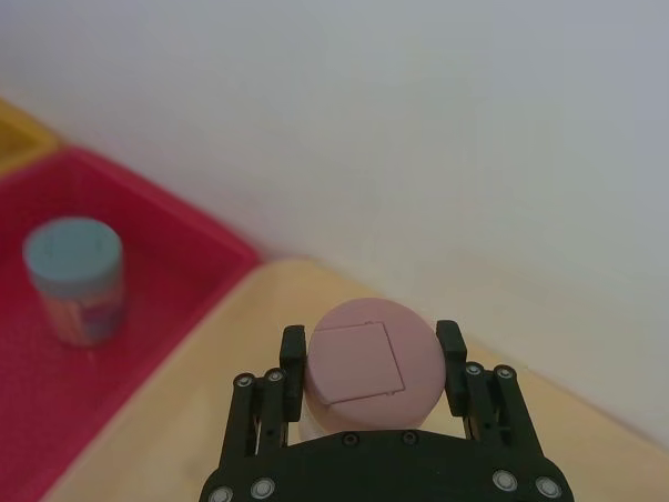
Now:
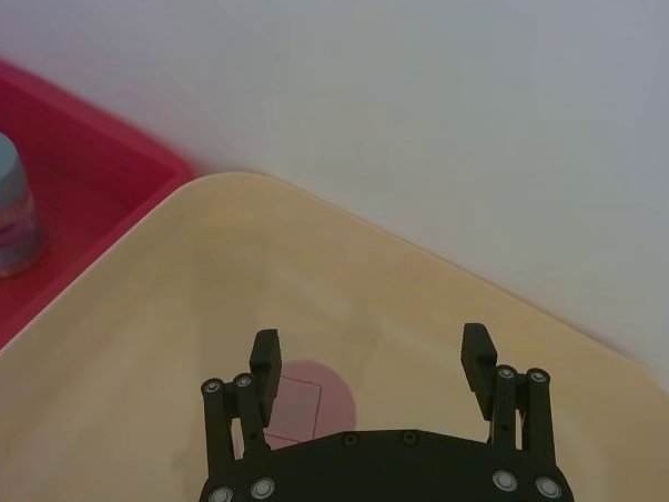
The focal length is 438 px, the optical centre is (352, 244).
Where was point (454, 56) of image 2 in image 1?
[500, 181]
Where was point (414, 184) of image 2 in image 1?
[458, 280]
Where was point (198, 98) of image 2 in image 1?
[269, 196]
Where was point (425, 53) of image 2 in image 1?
[474, 178]
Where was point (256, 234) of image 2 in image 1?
[310, 314]
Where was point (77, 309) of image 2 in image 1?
[163, 385]
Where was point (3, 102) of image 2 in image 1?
[103, 192]
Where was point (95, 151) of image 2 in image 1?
[175, 236]
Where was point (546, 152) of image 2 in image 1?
[579, 263]
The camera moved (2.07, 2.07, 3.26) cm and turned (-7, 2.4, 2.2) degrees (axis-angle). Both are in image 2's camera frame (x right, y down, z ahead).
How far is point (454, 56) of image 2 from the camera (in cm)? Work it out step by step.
Match in image 1: (500, 181)
Lens distortion: small
Corrected for the turn = (500, 181) rotated by (7, -2.4, -2.2) degrees = (480, 121)
Parallax in y = 121 - 56 = 65 px
Pixels from centre = 121 - 244 = -123 px
Depth = (focal length * move down - pixels from centre * move ahead) / parallax = (438 * 2.07 - (-123) * 3.26) / 65 = (906.66 - (-400.98)) / 65 = 1307.64 / 65 = 20.1 cm
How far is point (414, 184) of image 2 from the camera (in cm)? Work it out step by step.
Match in image 1: (458, 280)
Lens distortion: small
Corrected for the turn = (458, 280) rotated by (7, -2.4, -2.2) degrees = (439, 223)
Parallax in y = 223 - 184 = 39 px
Pixels from centre = 223 - 244 = -21 px
Depth = (focal length * move down - pixels from centre * move ahead) / parallax = (438 * 2.07 - (-21) * 3.26) / 39 = (906.66 - (-68.46)) / 39 = 975.12 / 39 = 25.0 cm
